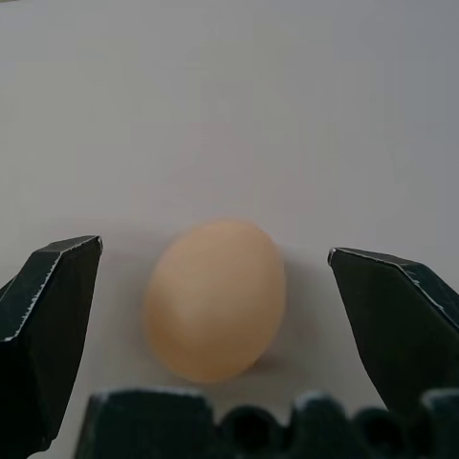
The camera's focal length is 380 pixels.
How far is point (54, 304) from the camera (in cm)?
6.7
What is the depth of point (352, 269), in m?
0.089
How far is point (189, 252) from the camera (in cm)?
10.6
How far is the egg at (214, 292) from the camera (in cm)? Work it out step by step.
Physical span ~ 4.5 cm
Edges: (214, 221), (214, 382)
Apparent span = 382 - 221 = 161 px
Depth = focal length * physical span / apparent span = 380 * 4.5 / 161 = 10.6 cm
